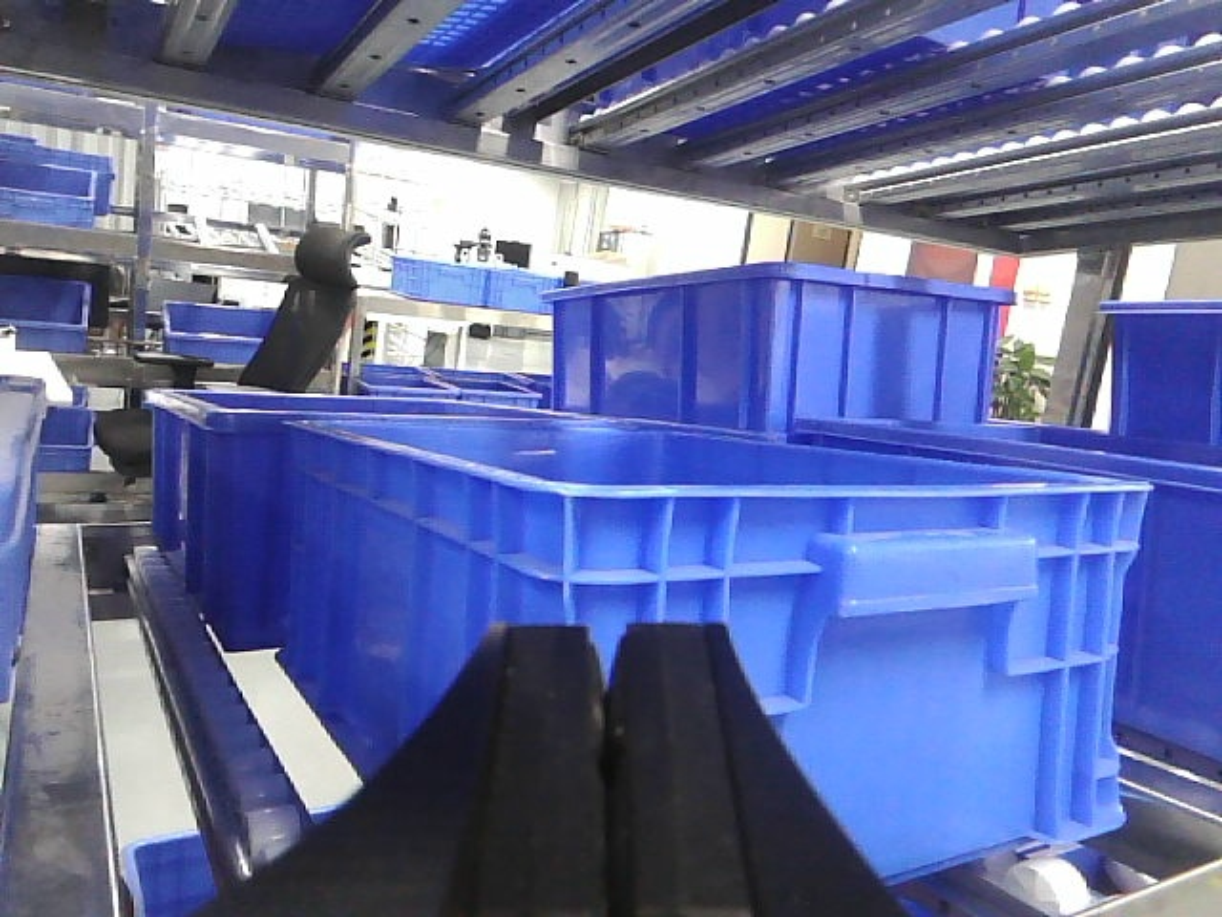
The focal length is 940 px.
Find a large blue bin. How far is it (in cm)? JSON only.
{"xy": [757, 344], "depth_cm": 88.7}
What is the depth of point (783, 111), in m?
1.048
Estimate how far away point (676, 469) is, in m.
0.766
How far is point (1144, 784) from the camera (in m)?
0.533
